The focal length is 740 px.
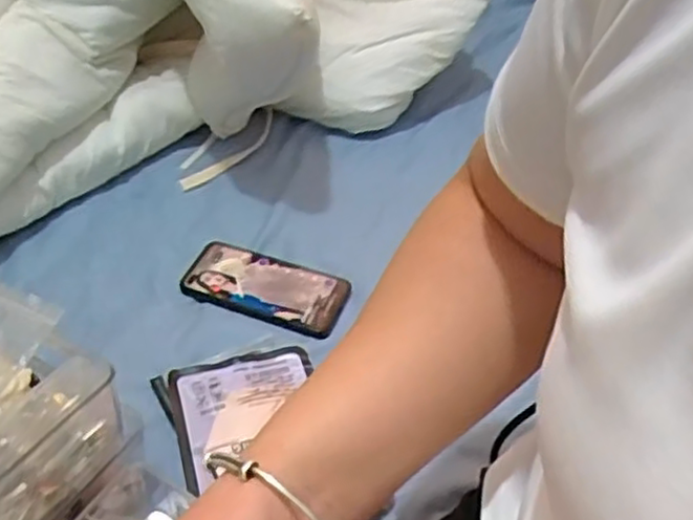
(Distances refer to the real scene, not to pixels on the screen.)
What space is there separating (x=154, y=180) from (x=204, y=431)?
0.37 meters

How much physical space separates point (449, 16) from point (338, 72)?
5.70 inches

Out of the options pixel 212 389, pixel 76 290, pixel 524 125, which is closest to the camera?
pixel 524 125

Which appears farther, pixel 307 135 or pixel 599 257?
pixel 307 135

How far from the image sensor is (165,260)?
0.71 metres

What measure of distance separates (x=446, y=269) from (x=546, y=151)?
0.08 meters

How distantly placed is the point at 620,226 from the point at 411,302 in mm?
156

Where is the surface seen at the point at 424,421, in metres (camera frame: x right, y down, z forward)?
(0.034, 0.072, 0.332)

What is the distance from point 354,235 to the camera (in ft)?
2.59

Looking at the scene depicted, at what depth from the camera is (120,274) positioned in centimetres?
69.7

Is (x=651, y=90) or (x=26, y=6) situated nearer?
(x=651, y=90)

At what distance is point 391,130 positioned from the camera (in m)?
0.93

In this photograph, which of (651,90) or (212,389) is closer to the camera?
(651,90)

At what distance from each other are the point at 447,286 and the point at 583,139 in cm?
14.5

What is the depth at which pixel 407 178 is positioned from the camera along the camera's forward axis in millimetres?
857

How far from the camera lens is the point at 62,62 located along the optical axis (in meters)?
0.73

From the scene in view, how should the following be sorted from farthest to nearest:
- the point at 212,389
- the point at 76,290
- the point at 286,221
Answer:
the point at 286,221 > the point at 76,290 > the point at 212,389

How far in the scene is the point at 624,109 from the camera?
201 mm

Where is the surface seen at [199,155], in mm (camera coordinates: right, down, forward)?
(-174, -123, 867)

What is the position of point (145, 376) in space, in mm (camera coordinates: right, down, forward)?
(-168, 97, 600)

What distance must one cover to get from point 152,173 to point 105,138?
0.07 meters

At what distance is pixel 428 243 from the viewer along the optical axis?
1.229 feet

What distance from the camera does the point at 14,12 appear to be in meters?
0.73
